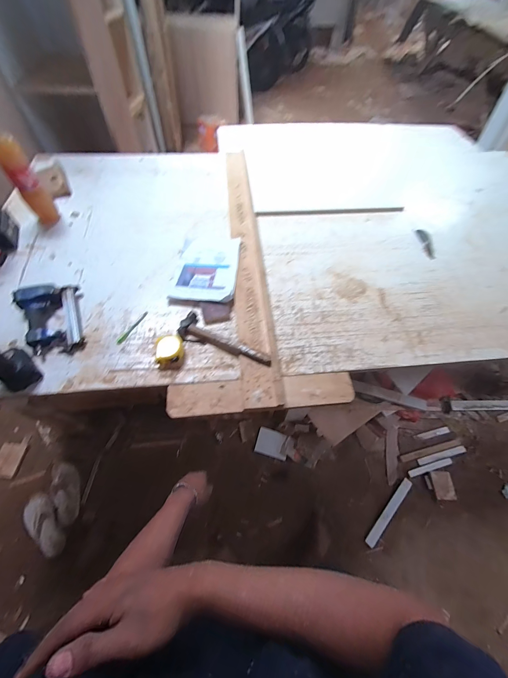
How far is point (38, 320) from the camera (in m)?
0.749
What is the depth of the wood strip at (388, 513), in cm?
124.4
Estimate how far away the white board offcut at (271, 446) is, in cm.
140.1
